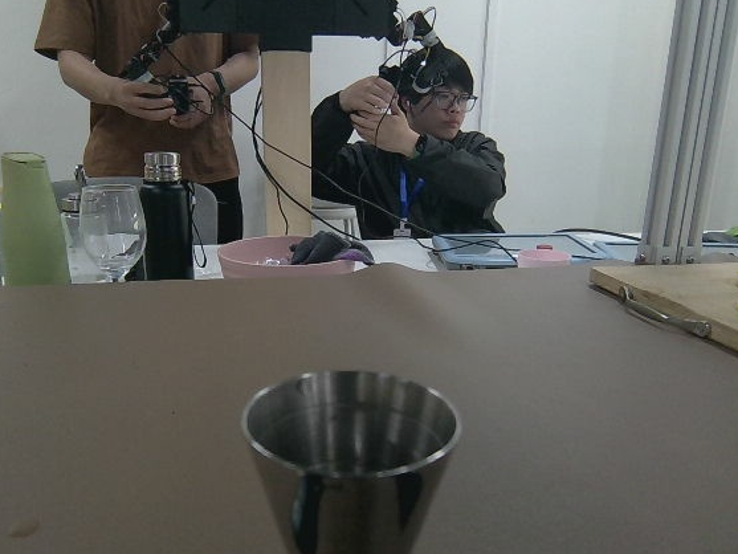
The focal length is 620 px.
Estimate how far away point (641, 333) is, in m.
0.53
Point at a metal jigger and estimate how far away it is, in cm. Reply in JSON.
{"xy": [351, 445], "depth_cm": 15.5}
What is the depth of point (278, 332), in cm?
52.1
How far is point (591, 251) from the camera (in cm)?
116.4
